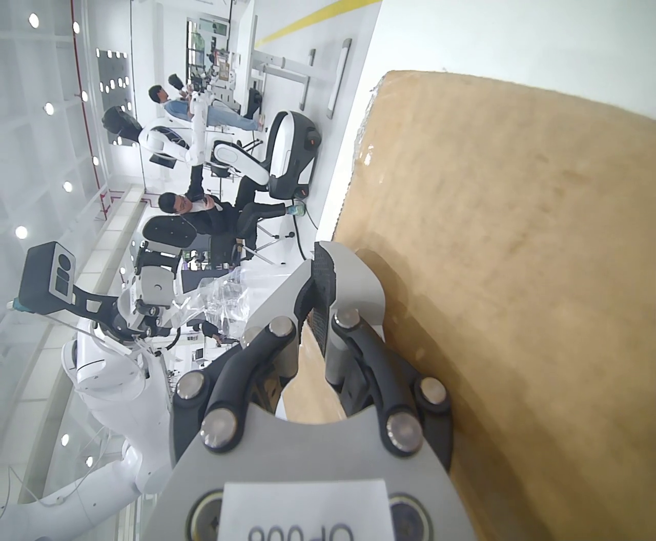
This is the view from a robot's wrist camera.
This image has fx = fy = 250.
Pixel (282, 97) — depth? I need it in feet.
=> Roughly 9.4 feet.
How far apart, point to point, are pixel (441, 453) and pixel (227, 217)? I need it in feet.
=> It comes to 7.7 feet.
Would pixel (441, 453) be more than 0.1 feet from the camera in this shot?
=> Yes.
